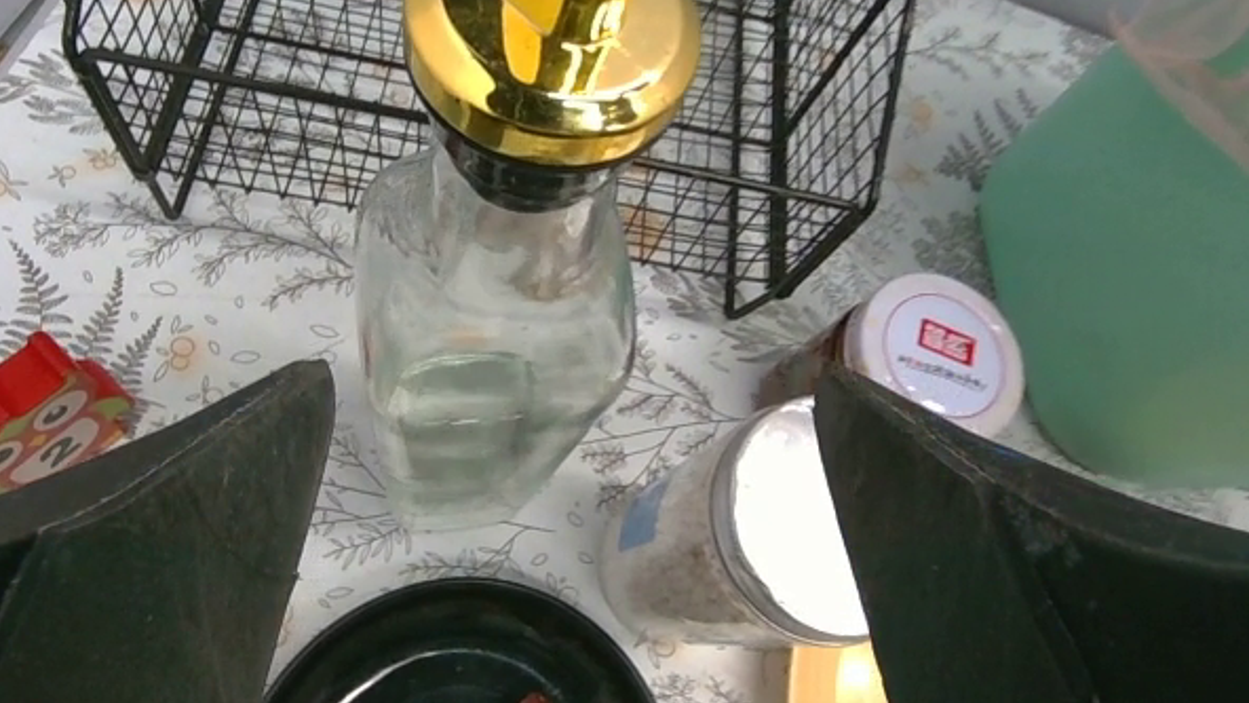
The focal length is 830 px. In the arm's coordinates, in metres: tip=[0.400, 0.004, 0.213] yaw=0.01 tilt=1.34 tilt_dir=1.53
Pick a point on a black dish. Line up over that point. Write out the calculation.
Black dish: at (404, 693)
Where the gripper would land: (554, 418)
Offset right in the image ≈ -0.024 m
Offset up in the image ≈ -0.052 m
Image right, in the arm's axes = (cos(yaw), sin(yaw)) = (cos(0.01), sin(0.01)) = (1.000, 0.010)
Image up, in the arm's axes = (-sin(yaw), cos(yaw)) = (-0.010, 1.000)
Move = offset right × image right + offset up × image up = -0.024 × (1.000, 0.010) + (-0.052) × (-0.010, 1.000) = (-0.023, -0.052) m
Target = tip + move = (0.400, 0.004) + (-0.023, -0.052) = (0.377, -0.048) m
Length of the move = √((-0.023)² + (-0.052)²) = 0.057 m
Lined up before moving (within 0.02 m)? 0.057 ≥ 0.02, so no
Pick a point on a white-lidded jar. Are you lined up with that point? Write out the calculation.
White-lidded jar: at (728, 552)
Where the gripper would land: (554, 418)
Offset right in the image ≈ 0.046 m
Offset up in the image ≈ -0.020 m
Image right, in the arm's axes = (cos(yaw), sin(yaw)) = (cos(0.01), sin(0.01)) = (1.000, 0.010)
Image up, in the arm's axes = (-sin(yaw), cos(yaw)) = (-0.010, 1.000)
Move = offset right × image right + offset up × image up = 0.046 × (1.000, 0.010) + (-0.020) × (-0.010, 1.000) = (0.046, -0.020) m
Target = tip + move = (0.400, 0.004) + (0.046, -0.020) = (0.446, -0.016) m
Length of the move = √(0.046² + (-0.020)²) = 0.050 m
Lined up (within 0.02 m)? 0.050 ≥ 0.02, so no
